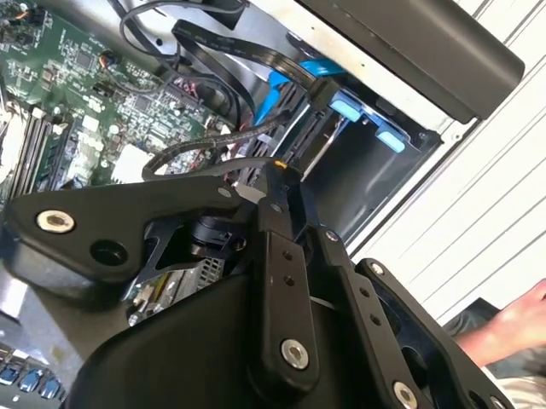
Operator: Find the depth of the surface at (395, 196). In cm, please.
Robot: 19.2 centimetres
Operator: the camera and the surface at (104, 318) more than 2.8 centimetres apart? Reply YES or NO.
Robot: YES
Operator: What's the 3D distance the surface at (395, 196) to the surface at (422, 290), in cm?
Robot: 29.8 centimetres
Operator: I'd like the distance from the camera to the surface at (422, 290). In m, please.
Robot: 0.436 metres
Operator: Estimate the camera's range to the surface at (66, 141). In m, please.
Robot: 0.333 metres
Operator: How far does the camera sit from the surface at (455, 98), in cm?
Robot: 15.9 centimetres
